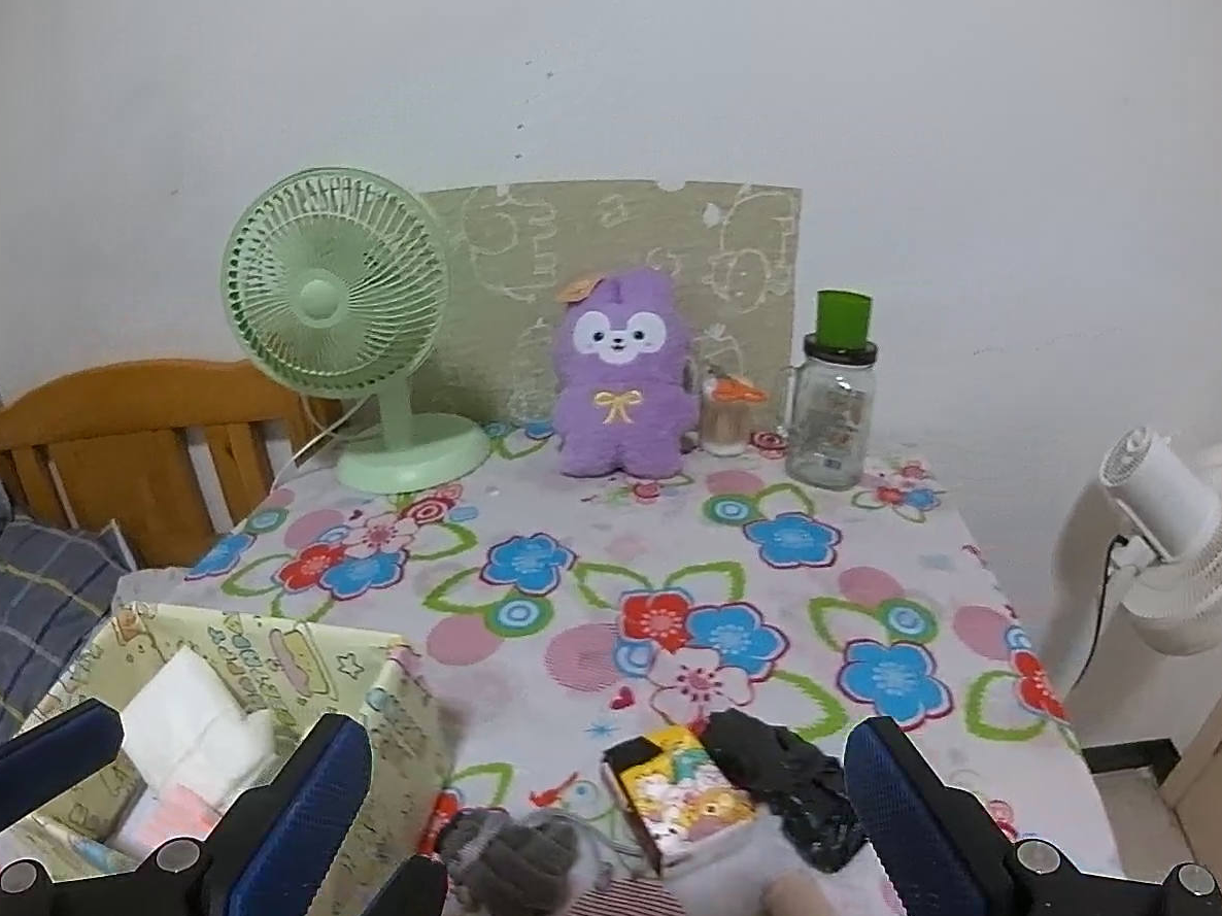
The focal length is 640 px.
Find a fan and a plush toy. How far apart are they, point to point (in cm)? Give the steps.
Fan: at (333, 272), depth ≈ 45.0 cm
Plush toy: at (624, 407), depth ≈ 59.0 cm
Offset across the image ≈ 25.8 cm
Depth offset = 59.0 − 45.0 = 14.0 cm
Total distance = √(offset across the image² + depth offset²) = √(25.8² + 14.0²) = 29.4 cm
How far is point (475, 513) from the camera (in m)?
0.571
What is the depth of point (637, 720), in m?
0.361
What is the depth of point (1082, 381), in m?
0.619
